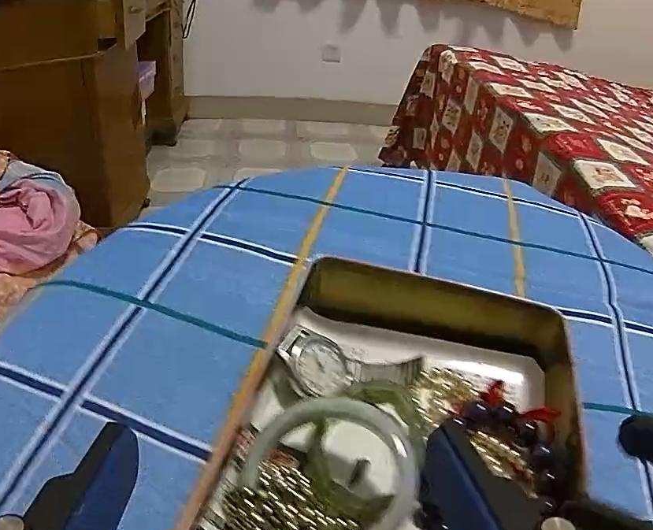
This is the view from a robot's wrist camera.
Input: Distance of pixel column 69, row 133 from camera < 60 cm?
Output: No
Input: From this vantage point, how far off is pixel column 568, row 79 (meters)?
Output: 1.171 m
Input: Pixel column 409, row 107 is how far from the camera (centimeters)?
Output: 146.1 cm
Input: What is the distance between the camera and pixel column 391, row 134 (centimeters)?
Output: 153.1 cm
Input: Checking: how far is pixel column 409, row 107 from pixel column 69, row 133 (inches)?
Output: 39.0 in
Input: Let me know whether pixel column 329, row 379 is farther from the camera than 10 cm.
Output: Yes
